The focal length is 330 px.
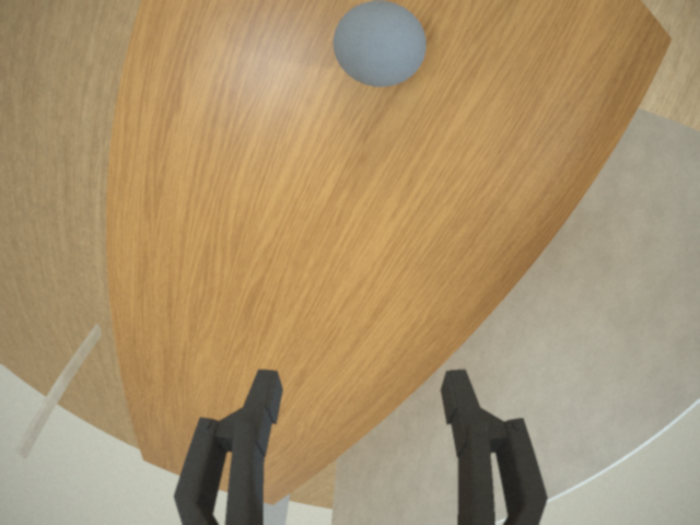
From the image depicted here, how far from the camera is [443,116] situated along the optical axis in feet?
0.899

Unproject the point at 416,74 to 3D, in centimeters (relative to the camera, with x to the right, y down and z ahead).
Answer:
(5.8, -16.4, 25.5)

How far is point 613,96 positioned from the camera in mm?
237

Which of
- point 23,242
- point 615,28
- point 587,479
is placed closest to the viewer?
point 615,28

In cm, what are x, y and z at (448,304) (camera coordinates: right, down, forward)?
(12.2, 5.2, 39.5)

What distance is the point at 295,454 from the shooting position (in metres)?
0.668

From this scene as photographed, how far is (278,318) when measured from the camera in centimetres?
42.2

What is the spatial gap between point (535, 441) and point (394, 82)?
23.50 inches

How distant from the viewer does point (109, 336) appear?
1.836 meters

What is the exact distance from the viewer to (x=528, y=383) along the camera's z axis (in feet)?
1.817

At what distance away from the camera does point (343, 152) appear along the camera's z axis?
299 mm

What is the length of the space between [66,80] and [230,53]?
58.15 inches

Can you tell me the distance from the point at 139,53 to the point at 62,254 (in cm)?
194.9

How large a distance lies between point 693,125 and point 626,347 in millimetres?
1509

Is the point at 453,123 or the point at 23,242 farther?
the point at 23,242

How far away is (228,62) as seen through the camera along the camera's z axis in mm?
253

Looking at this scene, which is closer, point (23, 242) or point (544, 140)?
point (544, 140)
